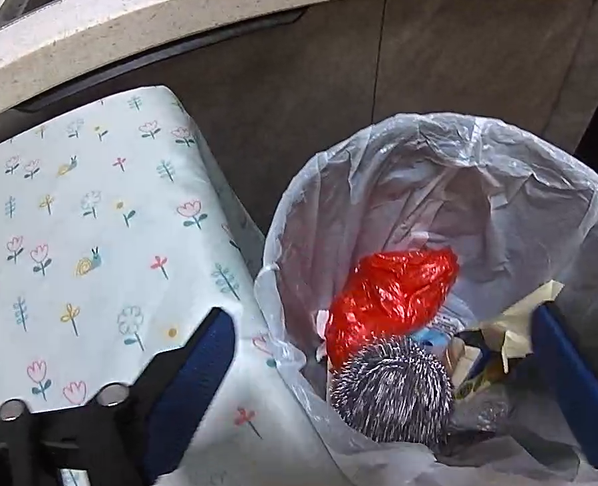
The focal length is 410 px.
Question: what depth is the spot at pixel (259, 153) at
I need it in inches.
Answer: 20 inches.

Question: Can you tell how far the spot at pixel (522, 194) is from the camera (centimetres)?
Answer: It's about 28 centimetres away.

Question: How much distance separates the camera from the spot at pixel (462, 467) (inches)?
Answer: The spot at pixel (462, 467) sits about 5 inches away.

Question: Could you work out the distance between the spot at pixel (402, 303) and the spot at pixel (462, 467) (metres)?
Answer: I'd say 0.19 metres.

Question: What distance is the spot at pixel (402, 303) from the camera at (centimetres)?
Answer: 32 centimetres from the camera.

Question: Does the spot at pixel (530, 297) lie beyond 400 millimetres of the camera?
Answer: no

